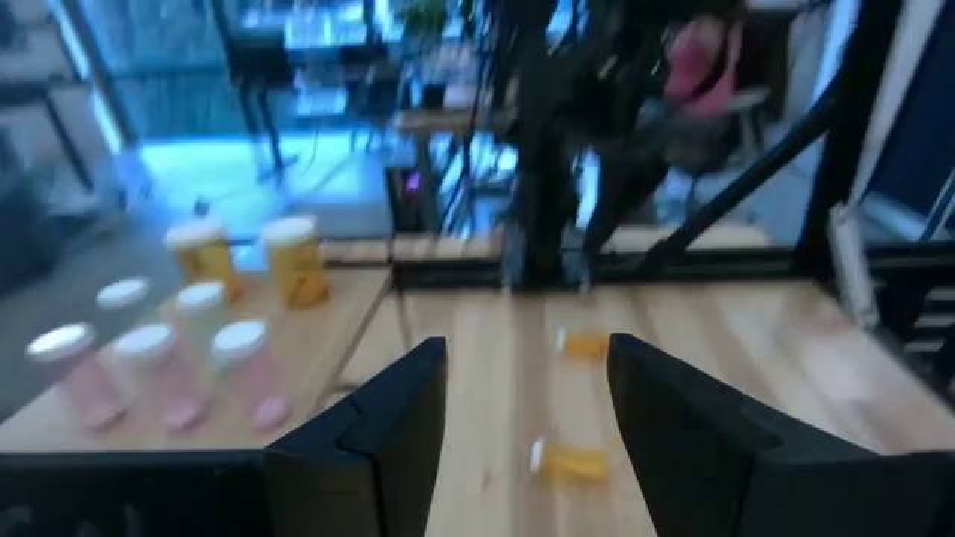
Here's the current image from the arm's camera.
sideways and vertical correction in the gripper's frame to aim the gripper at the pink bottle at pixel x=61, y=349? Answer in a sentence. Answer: To center the pink bottle at pixel x=61, y=349 on the tool axis, the gripper moves 24.0 centimetres to the left and 7.3 centimetres down.
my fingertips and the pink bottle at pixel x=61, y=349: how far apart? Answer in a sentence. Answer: The Euclidean distance from the gripper fingertips to the pink bottle at pixel x=61, y=349 is 28.3 centimetres.
